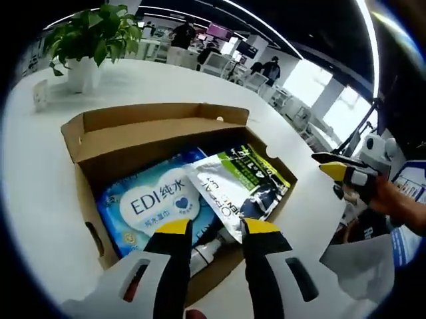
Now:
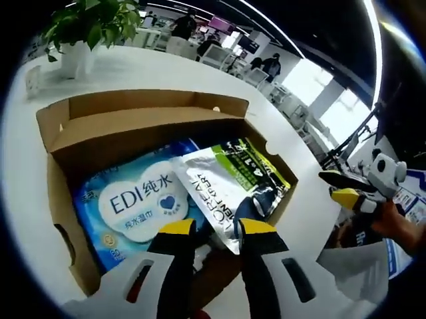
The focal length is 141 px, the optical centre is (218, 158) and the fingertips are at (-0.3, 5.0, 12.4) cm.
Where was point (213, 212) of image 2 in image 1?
[221, 209]
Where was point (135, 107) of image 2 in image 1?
[145, 121]
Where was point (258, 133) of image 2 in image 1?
[259, 139]
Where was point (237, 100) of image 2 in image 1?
[238, 110]
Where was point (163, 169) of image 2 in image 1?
[177, 174]
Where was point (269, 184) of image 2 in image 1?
[270, 184]
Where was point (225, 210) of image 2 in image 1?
[231, 207]
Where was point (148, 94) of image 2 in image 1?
[155, 107]
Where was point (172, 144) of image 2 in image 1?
[183, 153]
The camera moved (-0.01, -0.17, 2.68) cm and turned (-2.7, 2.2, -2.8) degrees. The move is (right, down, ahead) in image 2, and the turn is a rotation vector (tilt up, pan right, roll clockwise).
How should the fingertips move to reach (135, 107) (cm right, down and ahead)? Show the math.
Same point in image 1: (145, 121)
Lens distortion: too large to triangulate
Depth: about 23.2 cm
Right of the camera: about -16.5 cm
Down from the camera: about -10.0 cm
Offset = (right, down, depth) - fingertips = (-16.5, -10.0, 23.2) - (-0.3, 5.0, 12.4) = (-16.2, -15.0, 10.8) cm
Between the fingers? no
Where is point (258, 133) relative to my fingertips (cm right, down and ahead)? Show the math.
Same point in image 1: (259, 139)
Lens distortion: small
Corrected for the turn = (259, 139) rotated by (2.7, -2.2, 2.8) degrees = (254, 134)
Disparity in x = 254 - 258 = -4 px, too small to triangulate
Depth: about 24.0 cm
Right of the camera: about 7.1 cm
Down from the camera: about -4.3 cm
Offset = (right, down, depth) - fingertips = (7.1, -4.3, 24.0) - (-0.3, 5.0, 12.4) = (7.4, -9.3, 11.6) cm
Between the fingers? no
